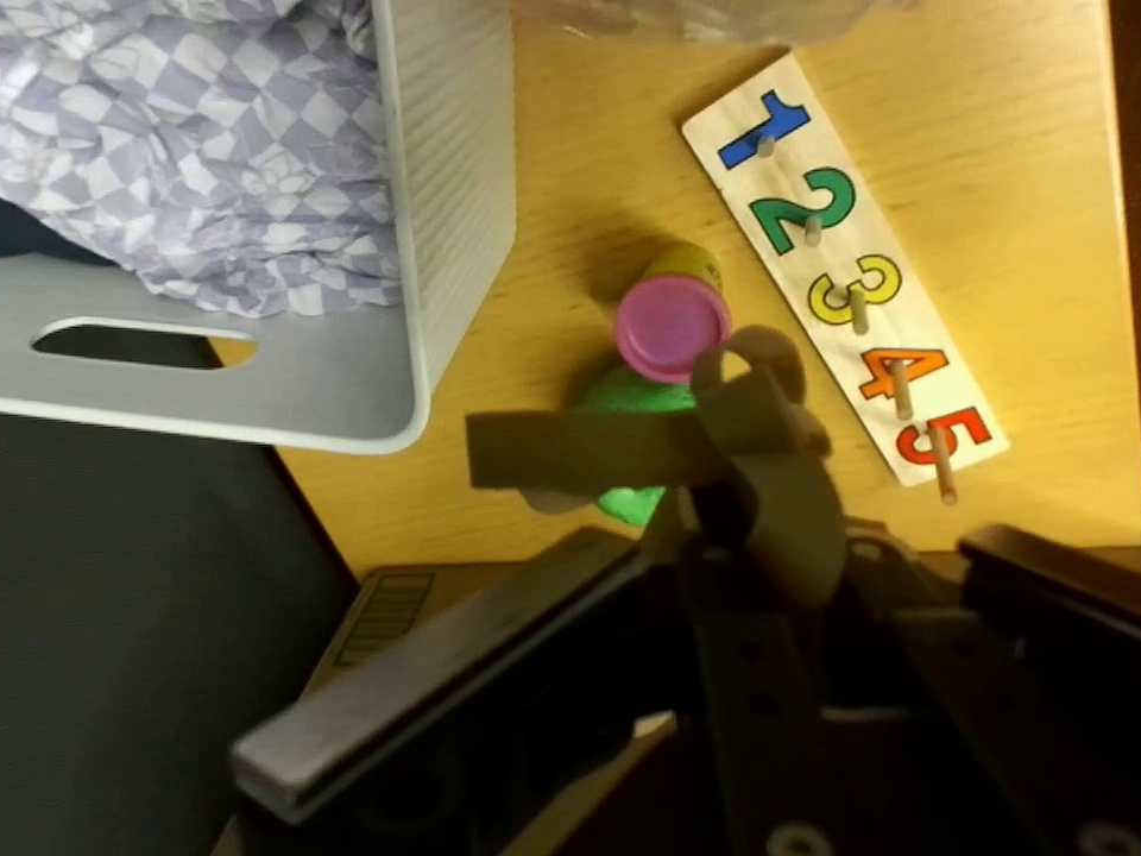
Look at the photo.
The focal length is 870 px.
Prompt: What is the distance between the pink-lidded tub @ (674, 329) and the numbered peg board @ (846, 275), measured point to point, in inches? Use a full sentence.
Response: Measured point to point, the pink-lidded tub and the numbered peg board are 3.4 in apart.

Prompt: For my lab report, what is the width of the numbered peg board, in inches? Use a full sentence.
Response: The numbered peg board measures 2.2 in across.

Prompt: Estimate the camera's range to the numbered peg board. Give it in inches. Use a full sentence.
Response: Judging by eye, the numbered peg board is 15.8 in from the camera.

